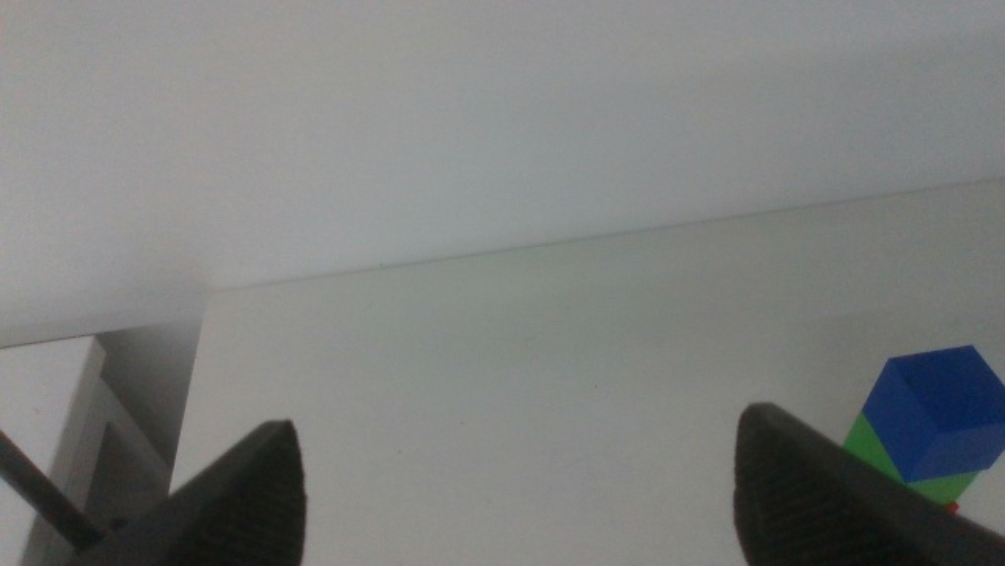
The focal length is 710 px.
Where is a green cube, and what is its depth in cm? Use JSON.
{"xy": [866, 444], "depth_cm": 43.9}
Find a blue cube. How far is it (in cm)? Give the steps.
Location: (939, 412)
Edge pixels: (926, 352), (946, 473)
Size in pixels = sqrt((946 - 926)^2 + (473 - 352)^2) = 123 px
Physical size ≈ 6.7 cm
Distance = focal length * physical size / size in pixels = 710 * 6.7 / 123 = 38.7 cm
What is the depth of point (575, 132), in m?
0.61
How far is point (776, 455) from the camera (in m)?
0.10
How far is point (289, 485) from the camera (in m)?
0.11
